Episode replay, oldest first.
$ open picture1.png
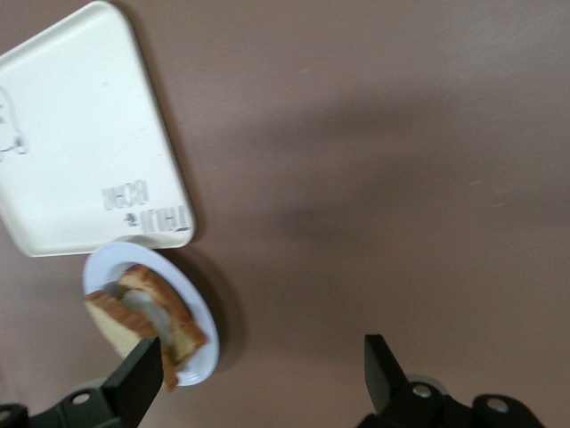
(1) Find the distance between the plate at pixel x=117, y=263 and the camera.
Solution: Approx. 17.4 inches.
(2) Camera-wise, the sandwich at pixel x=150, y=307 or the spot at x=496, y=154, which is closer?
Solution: The spot at x=496, y=154.
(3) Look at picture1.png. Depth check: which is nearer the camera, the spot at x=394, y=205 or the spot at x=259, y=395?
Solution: The spot at x=394, y=205.
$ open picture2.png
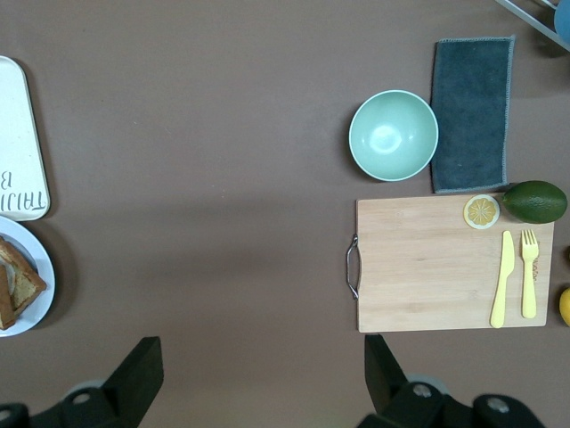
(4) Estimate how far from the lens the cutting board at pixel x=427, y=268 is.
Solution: Approx. 23.1 inches.
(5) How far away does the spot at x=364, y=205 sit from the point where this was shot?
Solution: Approx. 22.5 inches.
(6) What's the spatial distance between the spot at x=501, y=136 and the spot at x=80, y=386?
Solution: Approx. 34.4 inches.
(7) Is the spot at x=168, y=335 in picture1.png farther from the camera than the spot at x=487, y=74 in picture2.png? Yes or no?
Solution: No.
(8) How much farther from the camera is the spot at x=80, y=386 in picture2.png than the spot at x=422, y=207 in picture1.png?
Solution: 14.1 inches.
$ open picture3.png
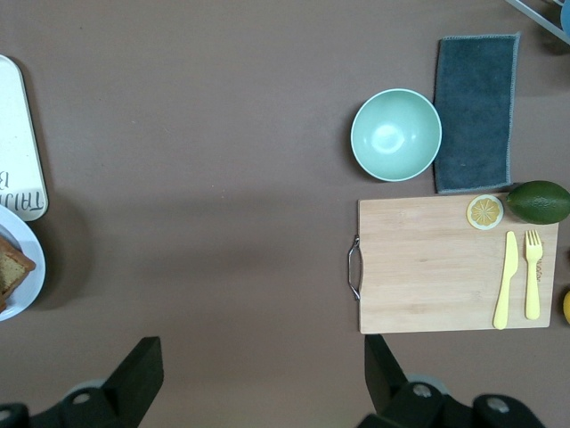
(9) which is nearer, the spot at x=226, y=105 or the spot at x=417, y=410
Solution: The spot at x=417, y=410.
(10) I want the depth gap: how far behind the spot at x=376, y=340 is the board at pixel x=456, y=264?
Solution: Approx. 17.3 inches.
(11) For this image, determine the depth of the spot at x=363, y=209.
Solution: Approx. 22.2 inches.
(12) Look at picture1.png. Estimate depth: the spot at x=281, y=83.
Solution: Approx. 11.8 inches.
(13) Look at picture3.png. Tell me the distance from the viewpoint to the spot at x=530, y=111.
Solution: Approx. 21.5 inches.
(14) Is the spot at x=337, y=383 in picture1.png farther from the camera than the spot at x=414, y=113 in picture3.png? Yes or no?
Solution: No.
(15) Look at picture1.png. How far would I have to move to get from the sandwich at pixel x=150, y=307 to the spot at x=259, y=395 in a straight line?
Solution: Approx. 7.5 inches.
